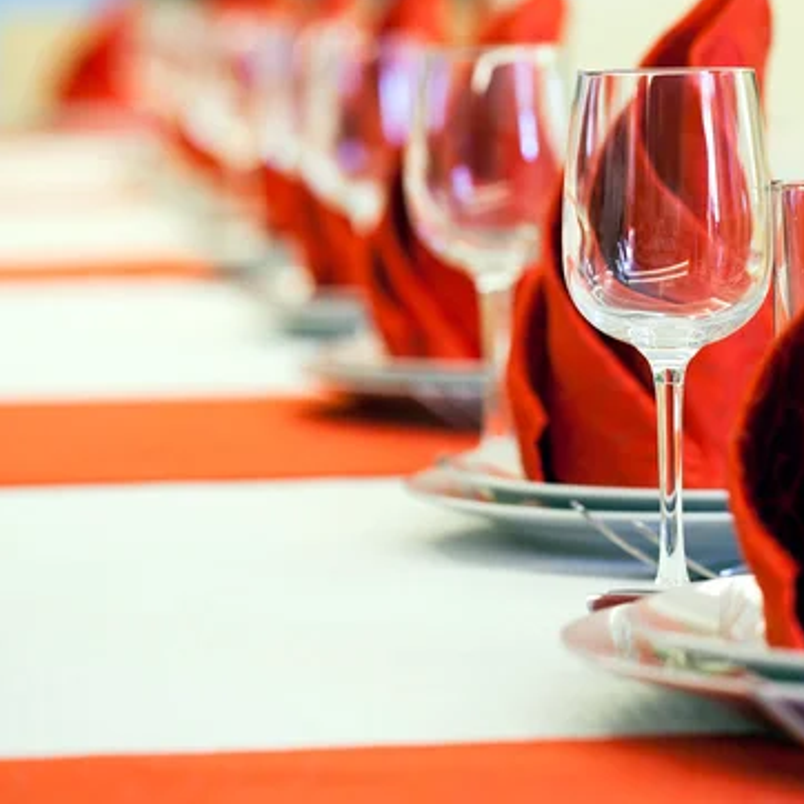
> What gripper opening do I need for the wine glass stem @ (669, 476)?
0.01 m
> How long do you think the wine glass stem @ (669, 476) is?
0.09 m
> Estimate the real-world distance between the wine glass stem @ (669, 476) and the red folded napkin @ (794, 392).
0.15 m
